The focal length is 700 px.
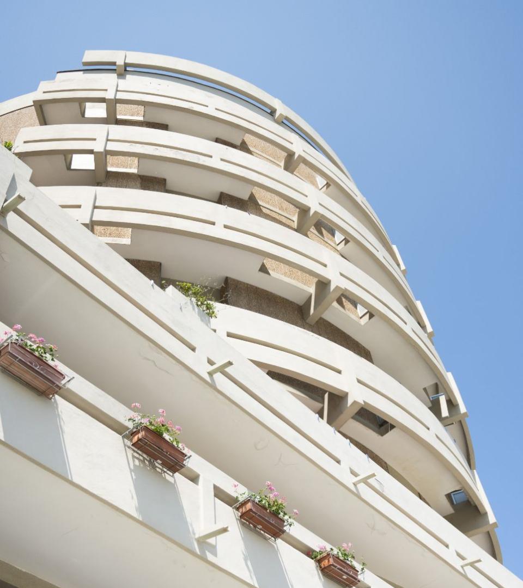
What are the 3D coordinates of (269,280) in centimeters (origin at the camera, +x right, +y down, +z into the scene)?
(20, -34, 1698)

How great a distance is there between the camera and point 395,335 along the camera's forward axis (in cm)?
1925

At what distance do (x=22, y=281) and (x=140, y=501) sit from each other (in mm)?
3629

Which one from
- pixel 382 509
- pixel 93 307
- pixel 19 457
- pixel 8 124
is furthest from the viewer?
pixel 8 124

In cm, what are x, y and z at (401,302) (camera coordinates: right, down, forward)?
(472, 30, 2372)

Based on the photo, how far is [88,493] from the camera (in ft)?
23.3

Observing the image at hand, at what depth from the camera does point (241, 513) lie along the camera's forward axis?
358 inches

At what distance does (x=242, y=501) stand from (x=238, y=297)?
7.98 metres

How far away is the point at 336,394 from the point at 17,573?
8.82m

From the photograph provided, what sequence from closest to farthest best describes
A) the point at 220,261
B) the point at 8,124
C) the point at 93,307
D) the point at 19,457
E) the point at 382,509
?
the point at 19,457 → the point at 93,307 → the point at 382,509 → the point at 220,261 → the point at 8,124

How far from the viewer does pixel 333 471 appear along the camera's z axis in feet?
37.8

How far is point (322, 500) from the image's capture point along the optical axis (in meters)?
11.8

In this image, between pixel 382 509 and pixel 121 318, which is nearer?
pixel 121 318

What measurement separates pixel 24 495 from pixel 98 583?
5.39ft

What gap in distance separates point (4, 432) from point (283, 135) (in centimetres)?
1765

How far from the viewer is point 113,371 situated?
33.8ft

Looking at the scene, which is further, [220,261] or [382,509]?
[220,261]

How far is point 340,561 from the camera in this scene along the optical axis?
32.3 feet

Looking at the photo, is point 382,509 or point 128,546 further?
point 382,509

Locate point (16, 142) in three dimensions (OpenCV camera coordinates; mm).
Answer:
(-6324, -3896, 18078)

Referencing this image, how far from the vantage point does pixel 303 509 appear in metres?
11.9

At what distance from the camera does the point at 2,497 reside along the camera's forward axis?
711 centimetres

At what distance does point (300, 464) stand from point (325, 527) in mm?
1645
